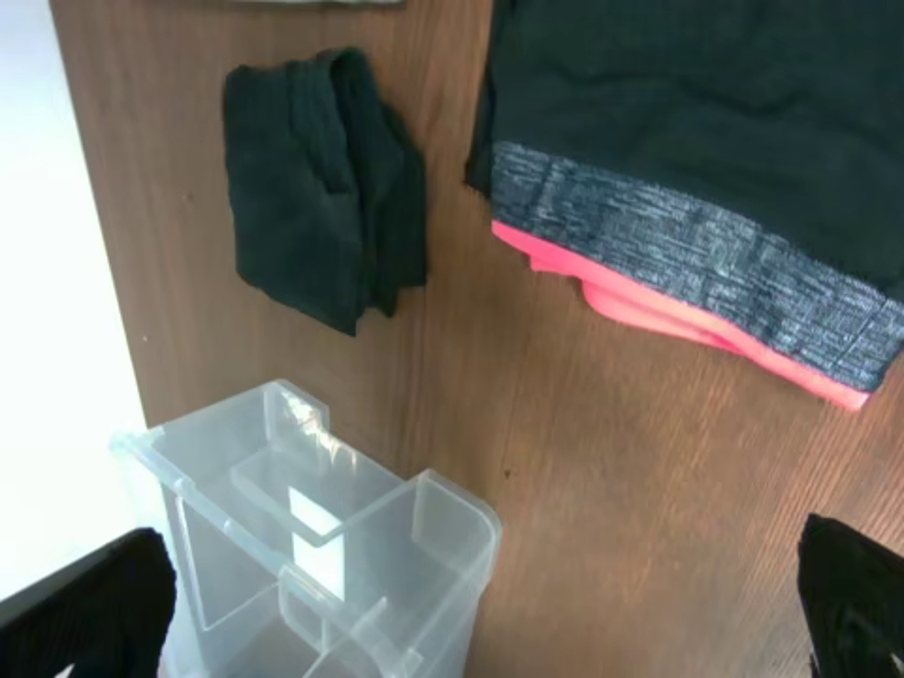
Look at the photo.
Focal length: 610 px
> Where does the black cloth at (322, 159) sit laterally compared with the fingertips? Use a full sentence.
In the left-right direction, the black cloth at (322, 159) is displaced from the claw by 3.2 in to the left.
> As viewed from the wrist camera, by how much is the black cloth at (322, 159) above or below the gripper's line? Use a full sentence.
The TCP, moving up or down in the tool frame to center on the black cloth at (322, 159), needs to go 0.8 in up.
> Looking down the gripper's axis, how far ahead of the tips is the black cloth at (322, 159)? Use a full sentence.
Along the tool axis, the black cloth at (322, 159) sits beyond the tool tip by 11.2 in.
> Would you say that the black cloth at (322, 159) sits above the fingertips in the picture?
Yes.
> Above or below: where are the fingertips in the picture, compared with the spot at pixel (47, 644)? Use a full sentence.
In the picture, the fingertips are above the spot at pixel (47, 644).
